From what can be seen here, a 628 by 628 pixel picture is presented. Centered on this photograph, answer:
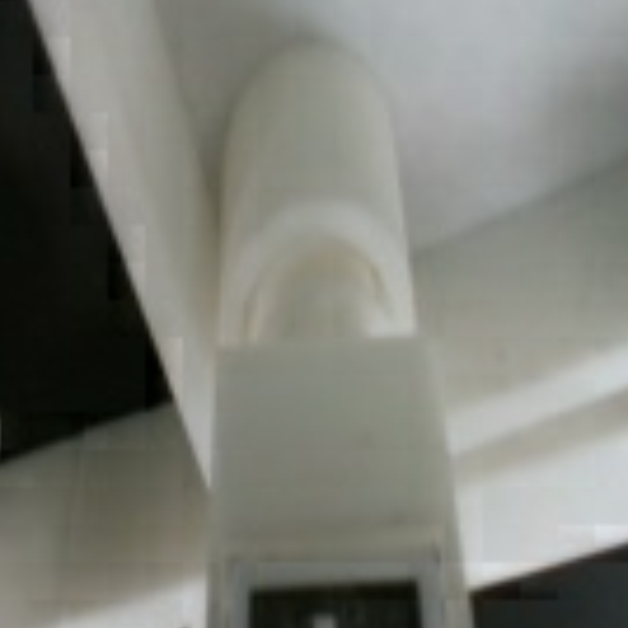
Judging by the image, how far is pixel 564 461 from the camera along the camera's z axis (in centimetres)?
14.1

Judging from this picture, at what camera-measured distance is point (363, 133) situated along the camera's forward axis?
12.8cm

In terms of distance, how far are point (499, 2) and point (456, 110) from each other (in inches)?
0.55

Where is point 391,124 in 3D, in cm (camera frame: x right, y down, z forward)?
(1.5, -2.0, 14.0)

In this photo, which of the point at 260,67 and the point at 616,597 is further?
the point at 616,597

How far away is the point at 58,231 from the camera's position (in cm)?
14.8

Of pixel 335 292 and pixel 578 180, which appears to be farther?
pixel 578 180

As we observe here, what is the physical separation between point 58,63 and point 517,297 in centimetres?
8.8

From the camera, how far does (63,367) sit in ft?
0.531

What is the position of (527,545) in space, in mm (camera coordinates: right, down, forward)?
(43, 26, 148)

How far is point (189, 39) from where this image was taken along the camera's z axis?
0.132 metres

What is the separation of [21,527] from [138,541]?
3.0cm

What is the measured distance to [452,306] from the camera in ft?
0.486

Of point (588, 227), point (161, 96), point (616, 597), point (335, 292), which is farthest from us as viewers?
point (616, 597)

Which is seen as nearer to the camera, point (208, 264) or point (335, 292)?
point (335, 292)

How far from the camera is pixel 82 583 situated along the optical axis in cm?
15.1

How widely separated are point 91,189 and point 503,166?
0.082 meters

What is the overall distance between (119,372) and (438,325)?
0.229 feet

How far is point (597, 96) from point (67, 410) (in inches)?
4.64

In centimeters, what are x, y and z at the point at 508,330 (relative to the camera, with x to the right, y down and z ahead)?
(3.7, 0.2, 14.2)

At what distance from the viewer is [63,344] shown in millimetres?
159

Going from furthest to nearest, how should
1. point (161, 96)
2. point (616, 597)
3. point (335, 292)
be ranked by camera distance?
point (616, 597)
point (161, 96)
point (335, 292)

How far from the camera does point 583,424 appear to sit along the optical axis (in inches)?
5.45
